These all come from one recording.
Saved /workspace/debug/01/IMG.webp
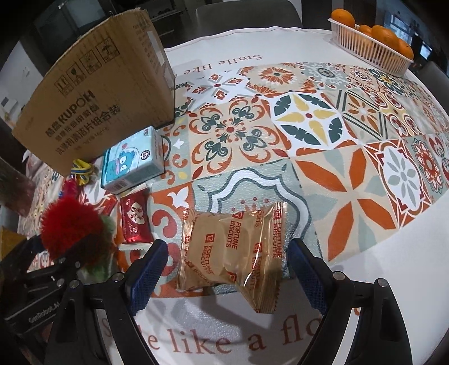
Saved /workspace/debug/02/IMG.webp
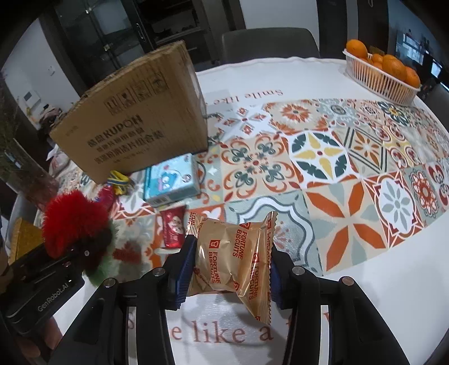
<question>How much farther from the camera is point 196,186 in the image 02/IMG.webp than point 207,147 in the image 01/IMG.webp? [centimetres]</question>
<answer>3.0 centimeters.</answer>
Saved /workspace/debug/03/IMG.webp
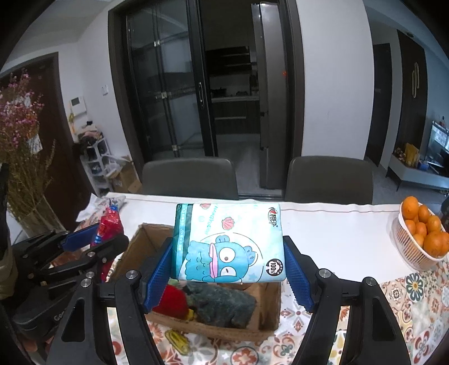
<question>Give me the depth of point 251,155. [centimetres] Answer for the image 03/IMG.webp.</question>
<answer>246.5 centimeters.</answer>
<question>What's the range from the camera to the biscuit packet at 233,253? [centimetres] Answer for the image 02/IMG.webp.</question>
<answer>9.5 centimeters.</answer>
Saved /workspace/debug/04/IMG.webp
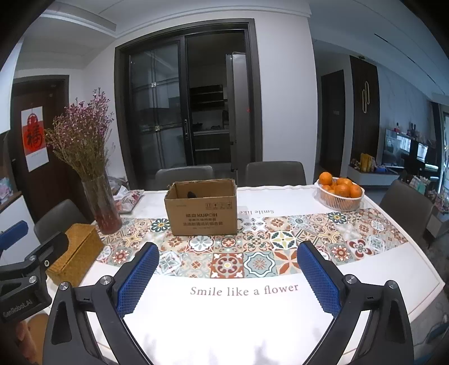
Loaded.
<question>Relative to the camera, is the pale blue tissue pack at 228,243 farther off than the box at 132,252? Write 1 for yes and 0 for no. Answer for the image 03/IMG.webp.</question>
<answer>0</answer>
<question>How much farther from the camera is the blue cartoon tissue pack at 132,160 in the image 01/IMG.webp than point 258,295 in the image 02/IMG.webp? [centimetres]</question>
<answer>6.2 centimeters.</answer>
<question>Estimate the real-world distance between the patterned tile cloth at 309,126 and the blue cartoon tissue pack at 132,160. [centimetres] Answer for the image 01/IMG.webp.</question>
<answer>18.1 centimeters.</answer>
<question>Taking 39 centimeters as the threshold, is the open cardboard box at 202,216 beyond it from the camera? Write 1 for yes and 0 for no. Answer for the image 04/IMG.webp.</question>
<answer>1</answer>
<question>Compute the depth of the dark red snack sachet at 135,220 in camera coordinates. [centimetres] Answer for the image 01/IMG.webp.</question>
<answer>13.1 centimeters.</answer>
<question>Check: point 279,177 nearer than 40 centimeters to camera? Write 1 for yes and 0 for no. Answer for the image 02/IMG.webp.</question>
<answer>1</answer>
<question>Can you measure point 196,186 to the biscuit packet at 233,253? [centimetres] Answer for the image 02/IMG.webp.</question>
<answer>11.7 centimeters.</answer>
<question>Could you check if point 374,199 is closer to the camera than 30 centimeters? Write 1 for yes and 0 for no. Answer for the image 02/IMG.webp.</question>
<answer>1</answer>
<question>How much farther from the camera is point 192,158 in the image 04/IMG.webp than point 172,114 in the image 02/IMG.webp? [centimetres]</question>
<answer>161.9 centimeters.</answer>
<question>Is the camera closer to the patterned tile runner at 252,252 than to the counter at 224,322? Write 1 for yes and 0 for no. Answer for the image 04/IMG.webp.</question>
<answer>0</answer>
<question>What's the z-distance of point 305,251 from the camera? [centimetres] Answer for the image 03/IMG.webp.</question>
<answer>36.9 centimeters.</answer>
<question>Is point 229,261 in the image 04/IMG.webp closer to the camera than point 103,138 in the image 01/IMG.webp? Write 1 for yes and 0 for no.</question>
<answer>0</answer>
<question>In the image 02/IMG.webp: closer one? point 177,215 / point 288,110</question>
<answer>Point 177,215.</answer>
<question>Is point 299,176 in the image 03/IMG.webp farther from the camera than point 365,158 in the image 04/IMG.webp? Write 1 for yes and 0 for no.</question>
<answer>0</answer>
